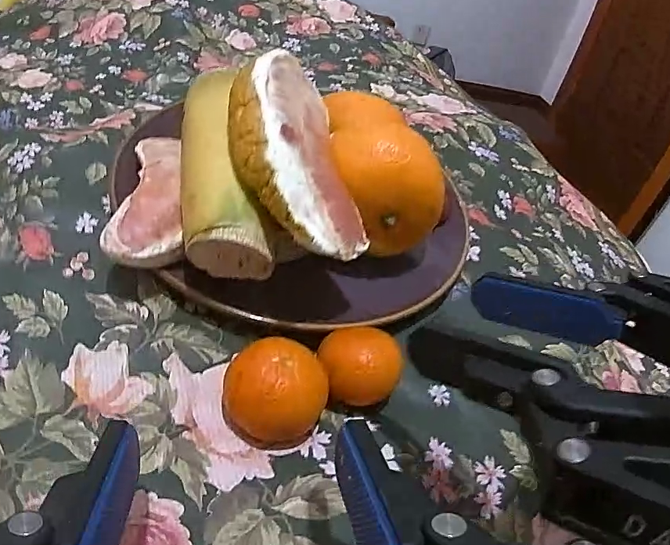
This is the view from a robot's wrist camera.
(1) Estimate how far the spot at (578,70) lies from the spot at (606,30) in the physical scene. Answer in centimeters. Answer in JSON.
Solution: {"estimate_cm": 26.3}
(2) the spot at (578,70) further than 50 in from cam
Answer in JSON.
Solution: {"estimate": true}
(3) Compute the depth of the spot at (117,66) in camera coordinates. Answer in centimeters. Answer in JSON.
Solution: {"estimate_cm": 41.1}
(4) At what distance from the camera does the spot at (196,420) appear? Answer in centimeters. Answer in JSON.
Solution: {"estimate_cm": 16.1}
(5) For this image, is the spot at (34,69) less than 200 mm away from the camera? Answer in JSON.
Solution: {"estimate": false}
